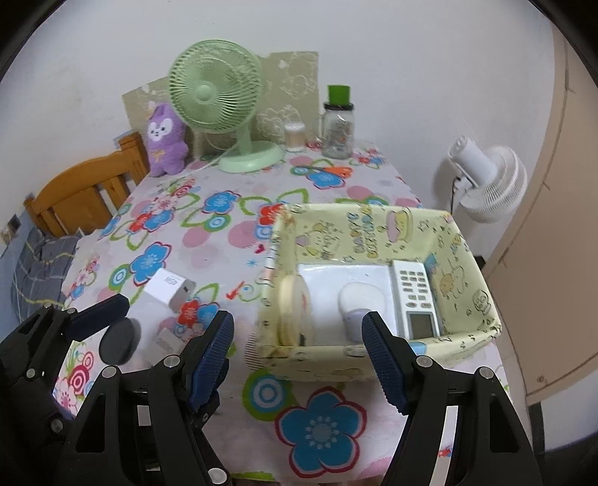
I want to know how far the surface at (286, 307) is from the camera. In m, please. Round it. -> 0.18 m
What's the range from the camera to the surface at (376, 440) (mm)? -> 155 mm
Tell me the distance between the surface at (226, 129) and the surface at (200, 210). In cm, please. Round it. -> 19 cm
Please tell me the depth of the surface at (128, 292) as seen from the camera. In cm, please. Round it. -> 28 cm
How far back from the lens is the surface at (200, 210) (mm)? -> 413 mm
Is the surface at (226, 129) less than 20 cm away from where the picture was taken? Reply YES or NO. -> NO
